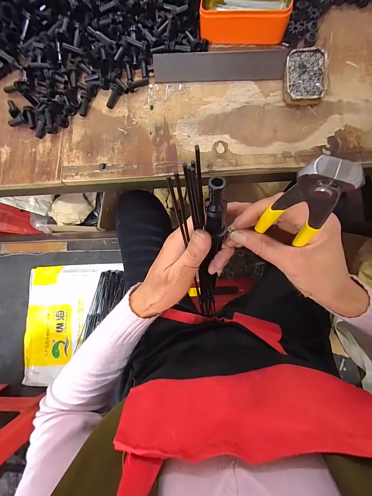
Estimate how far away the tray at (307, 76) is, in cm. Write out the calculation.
Edges: (305, 47), (305, 106)
Real size ≈ 9.3 cm
Size in pixels = 106 - 47 = 59 px
Focal length ≈ 220 px
Depth = focal length * real size / size in pixels = 220 * 9.3 / 59 = 34.7 cm
